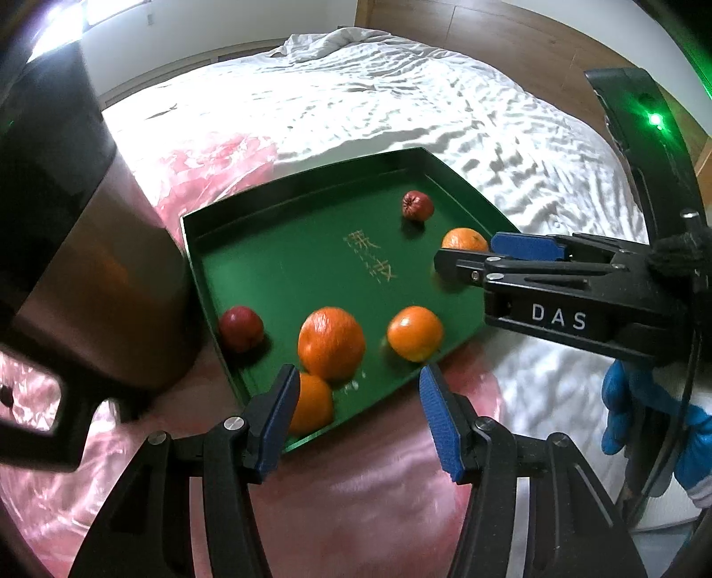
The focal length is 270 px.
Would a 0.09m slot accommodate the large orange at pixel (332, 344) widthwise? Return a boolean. True
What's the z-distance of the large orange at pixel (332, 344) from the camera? 6.2in.
